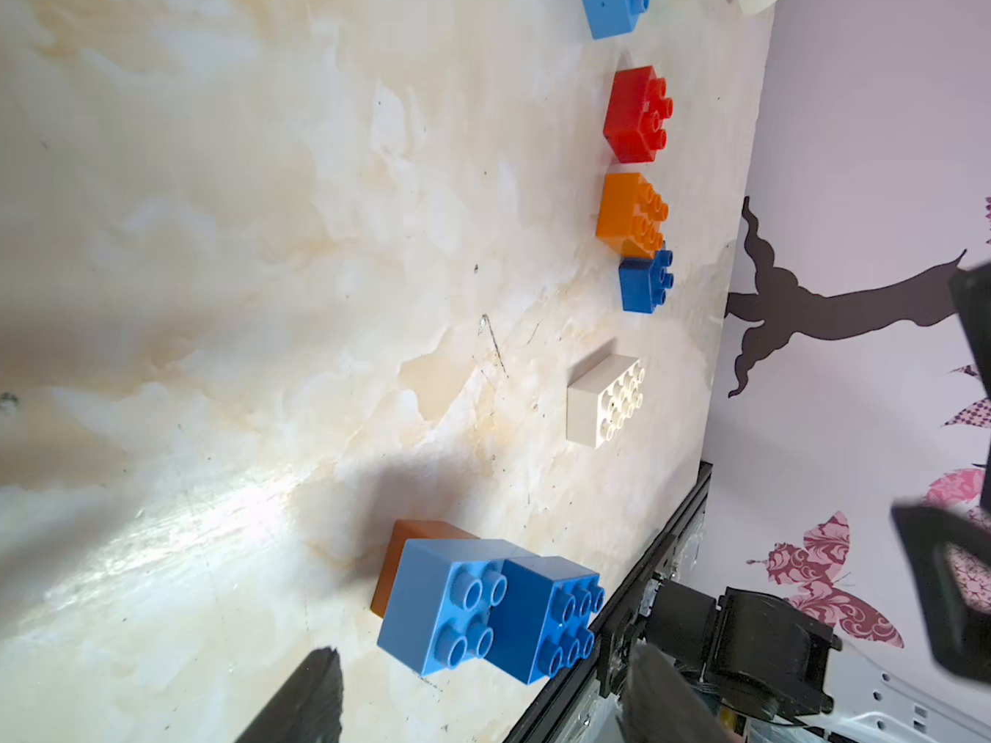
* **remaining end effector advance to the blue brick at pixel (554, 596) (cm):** 5.1
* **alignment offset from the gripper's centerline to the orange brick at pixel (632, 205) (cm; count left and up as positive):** -8.0, 5.7
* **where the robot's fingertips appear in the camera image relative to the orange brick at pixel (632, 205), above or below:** below
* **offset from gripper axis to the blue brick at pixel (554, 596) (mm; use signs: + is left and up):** -24, -34
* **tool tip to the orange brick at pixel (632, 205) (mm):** 231
